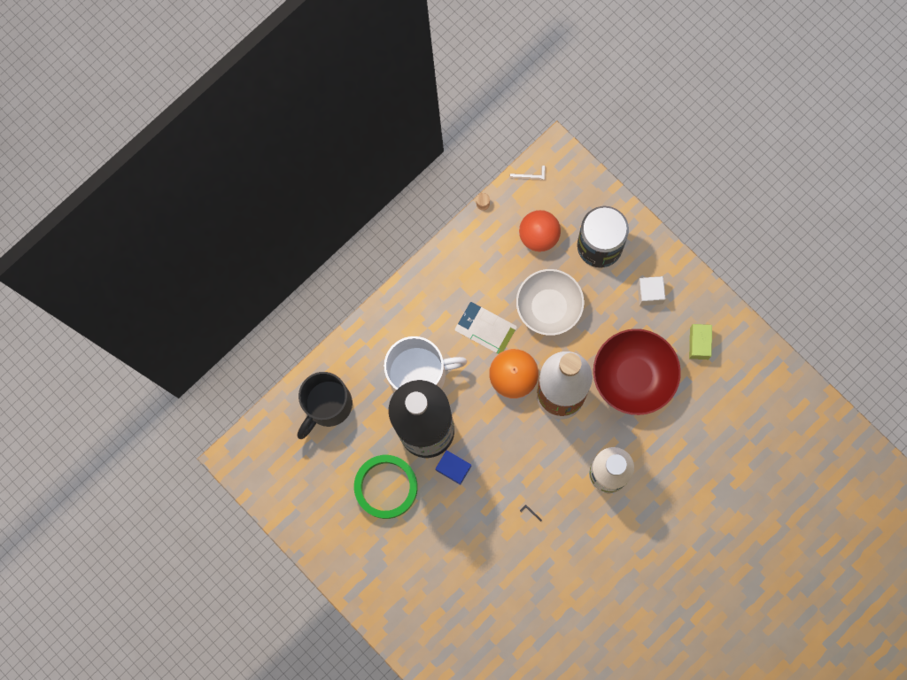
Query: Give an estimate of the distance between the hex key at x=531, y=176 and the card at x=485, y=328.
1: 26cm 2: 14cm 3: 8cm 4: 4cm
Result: 1
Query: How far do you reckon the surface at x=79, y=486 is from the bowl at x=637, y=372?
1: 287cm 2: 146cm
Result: 2
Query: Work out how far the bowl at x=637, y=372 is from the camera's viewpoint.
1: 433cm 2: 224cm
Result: 2
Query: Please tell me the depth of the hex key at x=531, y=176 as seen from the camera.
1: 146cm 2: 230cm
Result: 2
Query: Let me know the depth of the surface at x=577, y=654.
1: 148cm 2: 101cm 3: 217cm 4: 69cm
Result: 3
